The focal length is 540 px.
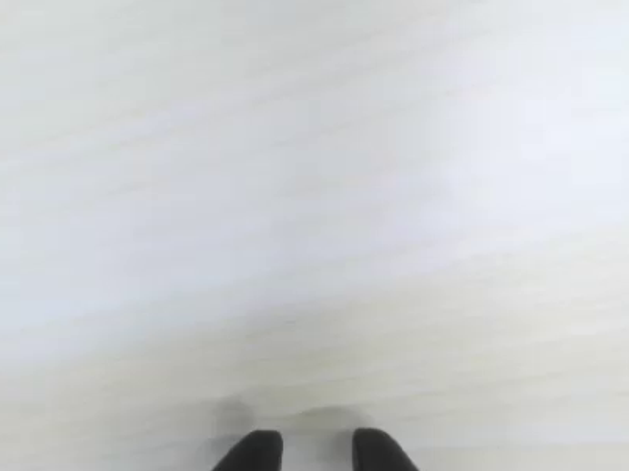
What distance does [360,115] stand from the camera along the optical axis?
125 millimetres

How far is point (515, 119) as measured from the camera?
123mm

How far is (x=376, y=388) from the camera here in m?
0.120

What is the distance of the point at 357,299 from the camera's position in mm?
122

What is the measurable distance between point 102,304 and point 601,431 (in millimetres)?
112

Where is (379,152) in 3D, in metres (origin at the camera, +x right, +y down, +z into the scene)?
(0.014, -0.018, 0.124)

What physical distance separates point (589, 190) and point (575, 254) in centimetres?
1.4

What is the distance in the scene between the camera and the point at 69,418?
0.399 ft

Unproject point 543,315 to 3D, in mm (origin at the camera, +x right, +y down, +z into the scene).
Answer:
(48, 17, 119)

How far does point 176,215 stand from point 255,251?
0.068ft

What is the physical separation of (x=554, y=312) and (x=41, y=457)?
0.121m

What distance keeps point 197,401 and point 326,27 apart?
89mm

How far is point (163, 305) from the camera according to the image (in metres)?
0.123

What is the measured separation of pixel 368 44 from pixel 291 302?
0.195 feet

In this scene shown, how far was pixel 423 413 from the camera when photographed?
119mm

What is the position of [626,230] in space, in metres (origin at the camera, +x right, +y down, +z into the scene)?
(0.063, 0.000, 0.120)

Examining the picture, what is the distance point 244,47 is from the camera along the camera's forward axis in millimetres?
127

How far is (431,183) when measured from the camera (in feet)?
0.403
